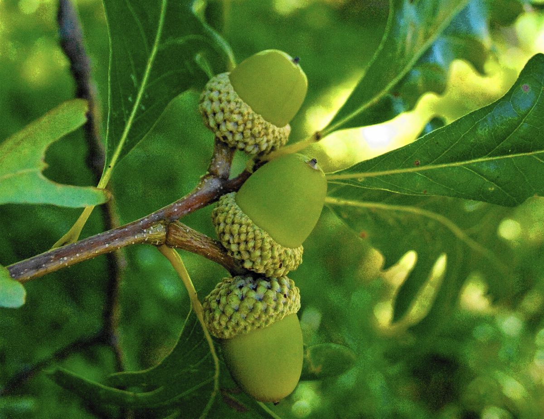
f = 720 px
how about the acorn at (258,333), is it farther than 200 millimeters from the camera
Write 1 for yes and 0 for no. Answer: 0
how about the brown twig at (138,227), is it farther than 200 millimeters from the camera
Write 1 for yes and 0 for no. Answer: 0
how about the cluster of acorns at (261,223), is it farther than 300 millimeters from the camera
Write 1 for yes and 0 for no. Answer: 0
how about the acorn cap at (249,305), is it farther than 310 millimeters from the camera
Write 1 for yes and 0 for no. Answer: 0
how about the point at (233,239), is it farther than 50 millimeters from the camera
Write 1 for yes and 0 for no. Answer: 1
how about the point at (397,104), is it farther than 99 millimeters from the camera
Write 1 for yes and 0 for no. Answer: 1
